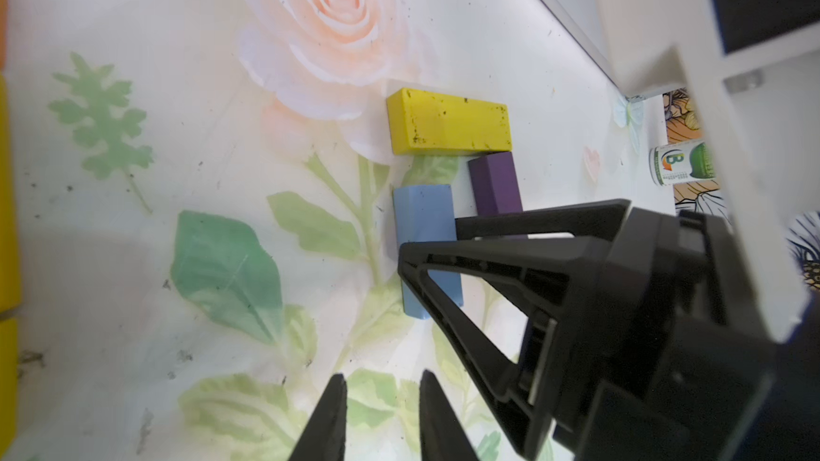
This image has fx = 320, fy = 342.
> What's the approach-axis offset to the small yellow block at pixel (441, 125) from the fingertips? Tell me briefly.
Something like 11.0 centimeters.
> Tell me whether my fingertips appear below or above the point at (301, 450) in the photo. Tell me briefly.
In the photo, the fingertips are above the point at (301, 450).
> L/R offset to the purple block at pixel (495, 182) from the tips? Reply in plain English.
6.7 centimeters to the right to line up with the purple block at pixel (495, 182).
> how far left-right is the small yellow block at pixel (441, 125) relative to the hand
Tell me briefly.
About 2.9 centimeters to the right, I think.
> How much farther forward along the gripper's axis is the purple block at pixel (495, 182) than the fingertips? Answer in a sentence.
That'd be 11.9 centimeters.
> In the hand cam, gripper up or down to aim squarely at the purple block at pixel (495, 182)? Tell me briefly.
Up, in the camera frame.
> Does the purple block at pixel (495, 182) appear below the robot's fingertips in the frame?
No.
